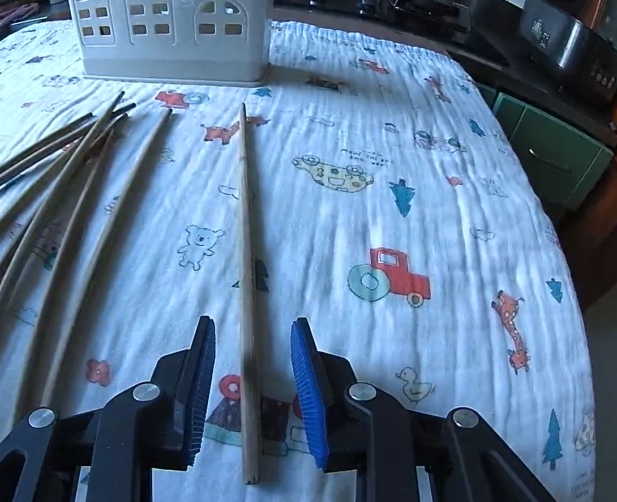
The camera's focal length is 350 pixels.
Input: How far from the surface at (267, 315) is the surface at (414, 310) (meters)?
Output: 0.072 meters
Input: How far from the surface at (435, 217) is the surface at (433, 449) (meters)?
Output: 0.162 meters
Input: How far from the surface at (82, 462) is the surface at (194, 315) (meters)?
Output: 0.091 meters
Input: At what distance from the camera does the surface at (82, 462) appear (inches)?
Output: 2.2 inches
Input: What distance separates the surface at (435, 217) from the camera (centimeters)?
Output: 20.8 centimeters
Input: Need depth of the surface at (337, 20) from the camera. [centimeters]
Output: 46.0 centimeters
